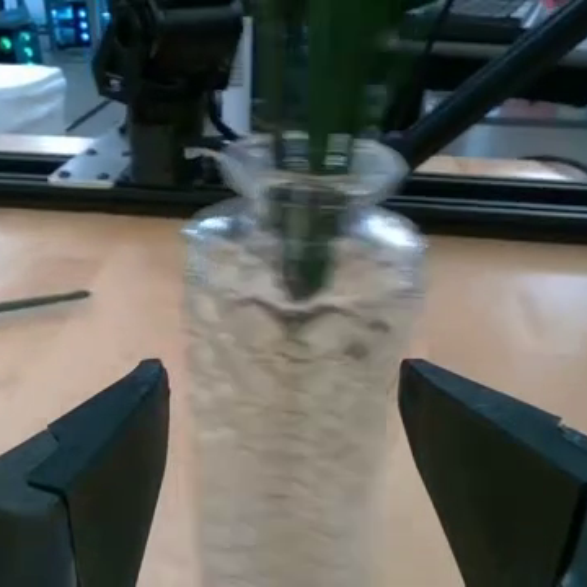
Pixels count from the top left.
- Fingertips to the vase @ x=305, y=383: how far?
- 0.005 metres.
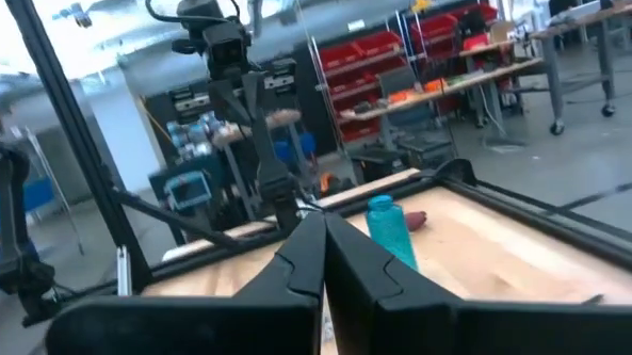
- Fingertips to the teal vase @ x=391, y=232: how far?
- 0.392 metres.
